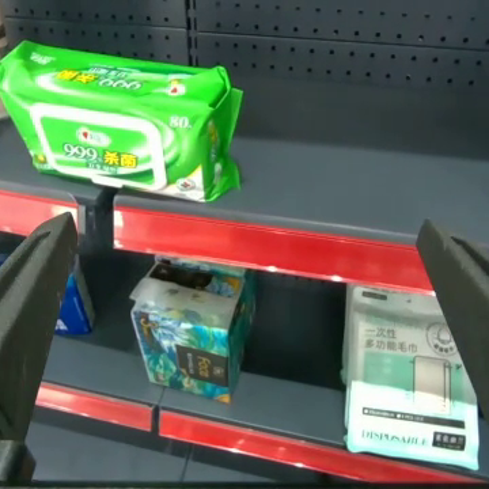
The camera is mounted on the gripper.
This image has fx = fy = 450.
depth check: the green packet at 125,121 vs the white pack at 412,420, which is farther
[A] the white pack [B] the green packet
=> A
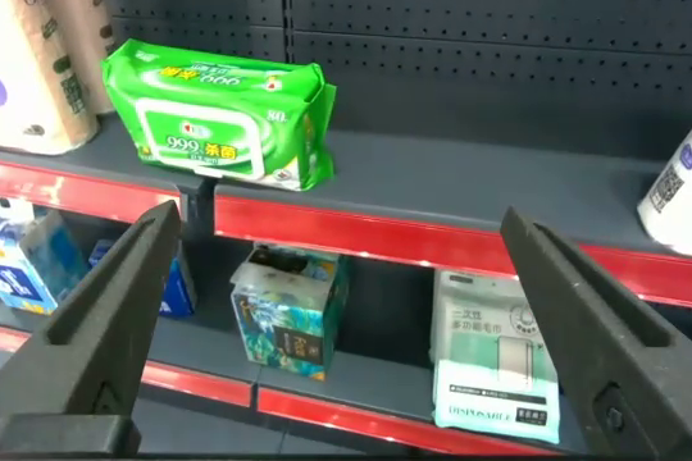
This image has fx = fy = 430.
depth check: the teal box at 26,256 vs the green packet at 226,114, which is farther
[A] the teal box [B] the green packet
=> A
